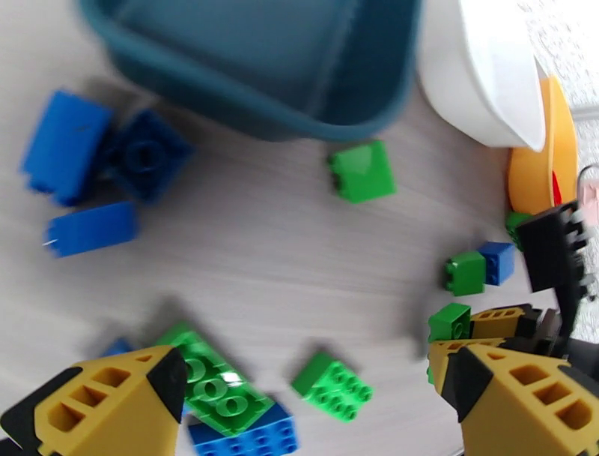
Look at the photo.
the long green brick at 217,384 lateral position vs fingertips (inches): left 2
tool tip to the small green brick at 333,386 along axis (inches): 2
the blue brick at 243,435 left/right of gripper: left
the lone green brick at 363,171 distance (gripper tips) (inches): 5
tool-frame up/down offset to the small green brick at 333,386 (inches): down 3
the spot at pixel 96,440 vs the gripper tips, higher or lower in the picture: lower
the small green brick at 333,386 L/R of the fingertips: right
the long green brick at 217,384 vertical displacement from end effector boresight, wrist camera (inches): down 2
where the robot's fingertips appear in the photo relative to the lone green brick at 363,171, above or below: below
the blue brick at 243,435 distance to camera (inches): 6
